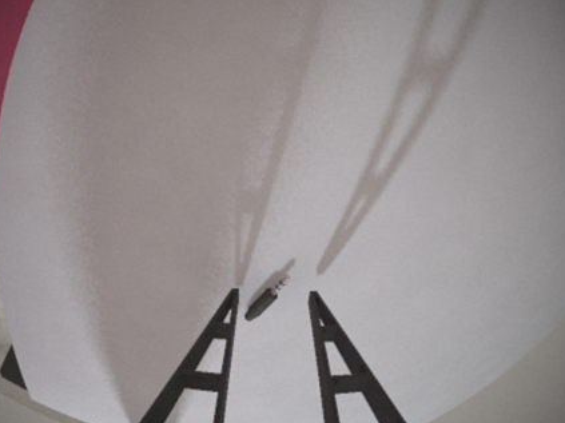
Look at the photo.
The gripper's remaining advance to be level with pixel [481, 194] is 0.009 metres.
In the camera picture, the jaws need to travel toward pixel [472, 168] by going up.
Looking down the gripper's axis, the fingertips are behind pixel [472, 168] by 0.006 metres.
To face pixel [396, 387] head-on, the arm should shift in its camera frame down.
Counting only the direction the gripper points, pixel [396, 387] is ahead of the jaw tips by 0.045 metres.
